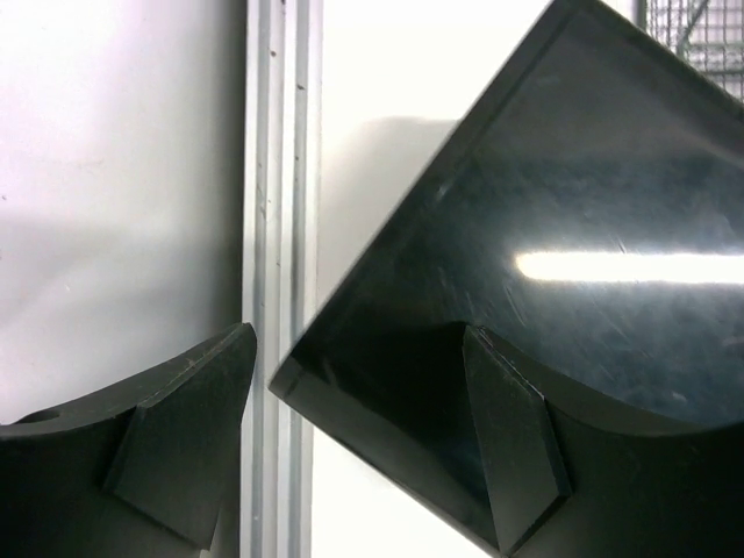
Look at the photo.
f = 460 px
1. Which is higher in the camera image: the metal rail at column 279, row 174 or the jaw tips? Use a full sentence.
In the camera image, the metal rail at column 279, row 174 appears higher than the jaw tips.
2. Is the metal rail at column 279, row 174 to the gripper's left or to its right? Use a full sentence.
The metal rail at column 279, row 174 lies to the gripper's left.
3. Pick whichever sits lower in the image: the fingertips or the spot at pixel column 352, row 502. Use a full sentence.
The spot at pixel column 352, row 502 is lower in the image.
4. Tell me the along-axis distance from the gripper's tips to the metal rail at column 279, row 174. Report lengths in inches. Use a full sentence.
Counting only the direction the gripper points, the metal rail at column 279, row 174 is ahead of the jaw tips by 8.6 inches.
